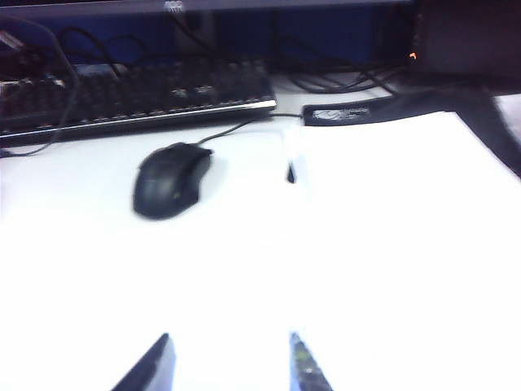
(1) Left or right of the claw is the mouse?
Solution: left
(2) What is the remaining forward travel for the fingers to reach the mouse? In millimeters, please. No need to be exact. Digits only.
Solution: 254
